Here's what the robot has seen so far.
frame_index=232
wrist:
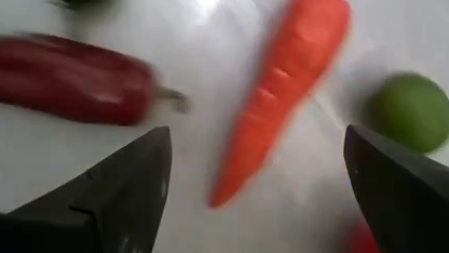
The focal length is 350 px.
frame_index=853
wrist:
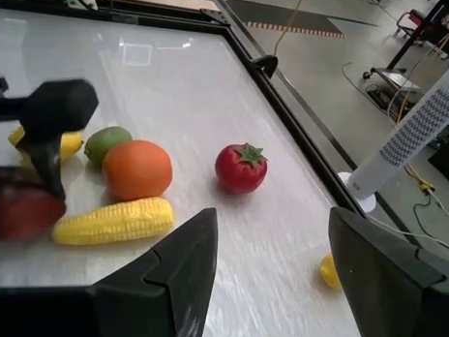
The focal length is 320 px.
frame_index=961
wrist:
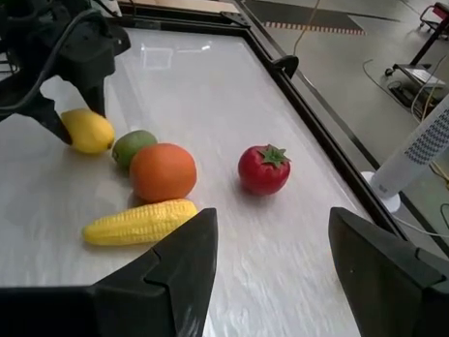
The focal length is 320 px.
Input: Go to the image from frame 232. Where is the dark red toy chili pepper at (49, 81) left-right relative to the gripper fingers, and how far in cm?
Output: left by 10.6 cm
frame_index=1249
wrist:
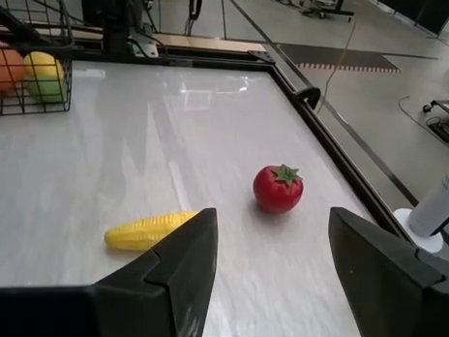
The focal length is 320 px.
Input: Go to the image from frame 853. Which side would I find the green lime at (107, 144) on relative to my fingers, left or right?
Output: left
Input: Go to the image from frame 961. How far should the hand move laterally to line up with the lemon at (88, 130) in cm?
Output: left by 19.4 cm
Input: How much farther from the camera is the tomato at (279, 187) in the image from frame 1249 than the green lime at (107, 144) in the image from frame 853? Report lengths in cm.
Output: 5.7 cm
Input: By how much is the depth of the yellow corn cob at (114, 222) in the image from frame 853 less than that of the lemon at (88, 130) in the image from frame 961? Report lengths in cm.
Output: 4.8 cm
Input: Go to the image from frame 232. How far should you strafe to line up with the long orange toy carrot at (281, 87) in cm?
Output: right by 2.1 cm
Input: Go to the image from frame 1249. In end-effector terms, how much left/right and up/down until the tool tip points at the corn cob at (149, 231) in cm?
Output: left by 11.9 cm, then down by 13.5 cm
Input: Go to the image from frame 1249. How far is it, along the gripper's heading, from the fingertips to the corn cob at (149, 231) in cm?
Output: 21.1 cm
